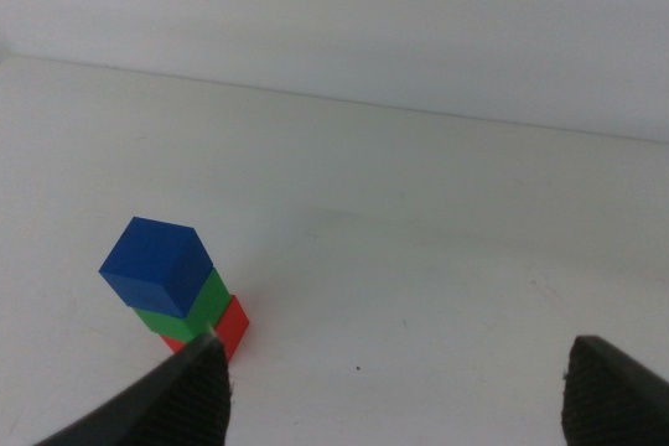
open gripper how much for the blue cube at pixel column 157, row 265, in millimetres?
68 mm wide.
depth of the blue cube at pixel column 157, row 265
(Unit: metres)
The blue cube at pixel column 157, row 265 sits about 0.39 m away.
